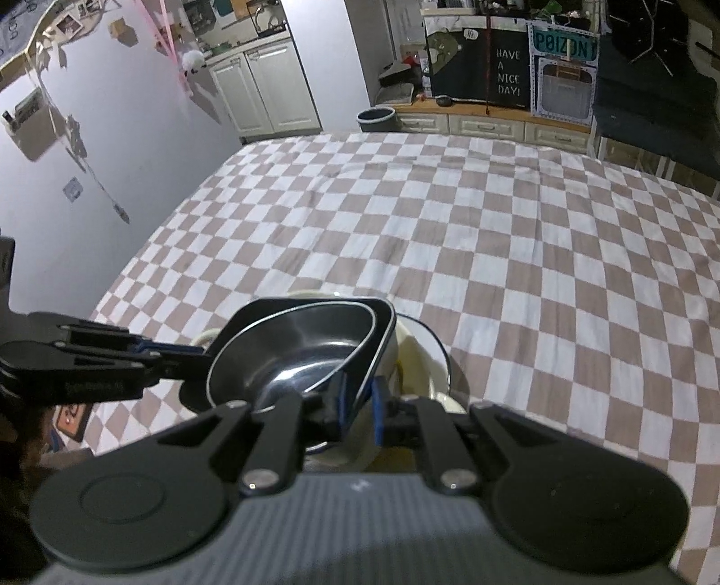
I want the one farther from the camera, the point at (459, 164) or the point at (594, 138).
The point at (594, 138)
the depth at the point at (466, 375)?
26.9cm
Can you tell if the point at (253, 426) is more than 4cm away from the camera?
Yes
Depth check: is the point at (535, 47) in front of the point at (507, 454) from the camera's point of view?
No
Can you tell how far the point at (412, 249) is from the camera?
37.2cm
Using depth, how far is the point at (507, 454) from the point at (459, 164)?
47.9cm
